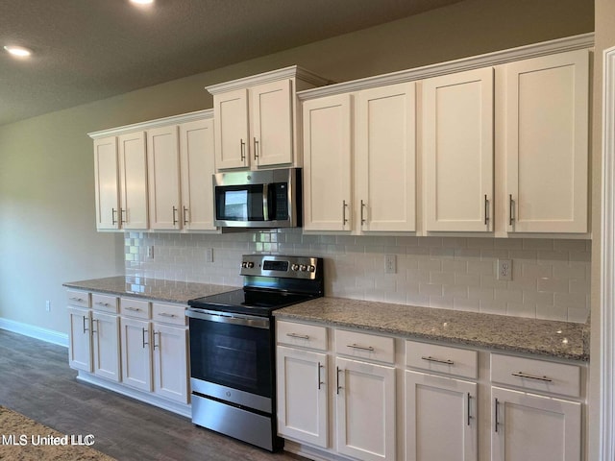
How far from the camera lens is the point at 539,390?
1985mm

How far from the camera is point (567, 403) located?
1925 mm

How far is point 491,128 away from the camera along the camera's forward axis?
2.31m

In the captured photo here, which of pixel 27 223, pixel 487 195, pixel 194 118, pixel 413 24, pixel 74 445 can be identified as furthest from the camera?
pixel 27 223

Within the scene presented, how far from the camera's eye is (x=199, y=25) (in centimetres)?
297

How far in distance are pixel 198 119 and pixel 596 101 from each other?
2690 millimetres

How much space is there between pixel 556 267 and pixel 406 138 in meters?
1.08

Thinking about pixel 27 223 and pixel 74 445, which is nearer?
pixel 74 445

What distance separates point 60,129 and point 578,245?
5.44 meters

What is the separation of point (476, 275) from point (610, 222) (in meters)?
1.09

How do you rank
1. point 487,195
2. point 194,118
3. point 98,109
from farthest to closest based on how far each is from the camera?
point 98,109, point 194,118, point 487,195

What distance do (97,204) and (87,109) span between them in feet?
4.43

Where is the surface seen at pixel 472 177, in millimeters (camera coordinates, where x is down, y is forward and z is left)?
(-282, 2381, -872)

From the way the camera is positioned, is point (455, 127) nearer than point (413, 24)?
Yes

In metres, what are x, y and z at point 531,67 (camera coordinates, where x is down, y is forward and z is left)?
(-0.79, 2.20, -1.09)

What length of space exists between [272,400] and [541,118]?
2.21 metres

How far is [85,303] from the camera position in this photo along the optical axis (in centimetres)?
401

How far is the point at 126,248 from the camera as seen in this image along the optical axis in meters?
4.68

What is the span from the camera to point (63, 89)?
4.45 metres

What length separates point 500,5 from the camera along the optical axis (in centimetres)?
261

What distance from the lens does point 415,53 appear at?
290 cm

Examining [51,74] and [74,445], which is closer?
[74,445]

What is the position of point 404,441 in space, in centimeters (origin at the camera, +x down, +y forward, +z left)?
(111, 237, -51)
